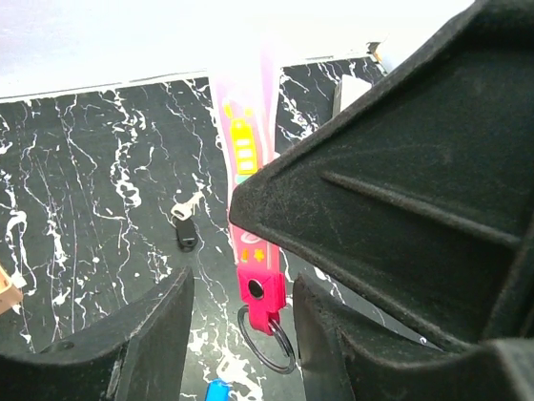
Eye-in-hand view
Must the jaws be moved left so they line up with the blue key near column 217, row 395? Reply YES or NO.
YES
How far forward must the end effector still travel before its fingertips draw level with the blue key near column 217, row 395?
36 mm
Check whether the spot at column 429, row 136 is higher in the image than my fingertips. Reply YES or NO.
YES
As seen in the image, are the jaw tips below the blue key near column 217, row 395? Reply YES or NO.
NO
